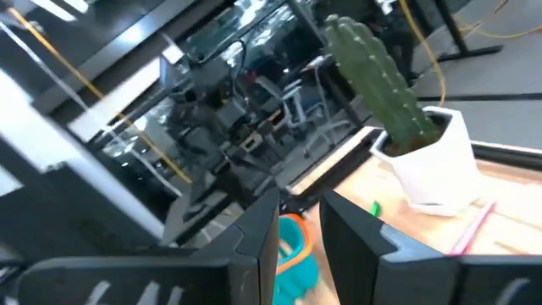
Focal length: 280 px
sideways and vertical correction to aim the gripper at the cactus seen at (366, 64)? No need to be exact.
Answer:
Right by 116 mm and up by 35 mm
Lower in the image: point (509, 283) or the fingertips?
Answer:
Point (509, 283)
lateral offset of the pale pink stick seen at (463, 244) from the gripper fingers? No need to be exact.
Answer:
Right by 259 mm
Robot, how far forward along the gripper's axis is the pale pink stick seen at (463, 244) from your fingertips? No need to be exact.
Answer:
Approximately 226 mm
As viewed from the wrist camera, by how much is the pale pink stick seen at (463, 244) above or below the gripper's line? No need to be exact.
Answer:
Down by 207 mm
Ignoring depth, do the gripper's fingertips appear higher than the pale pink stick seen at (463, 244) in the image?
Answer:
Yes
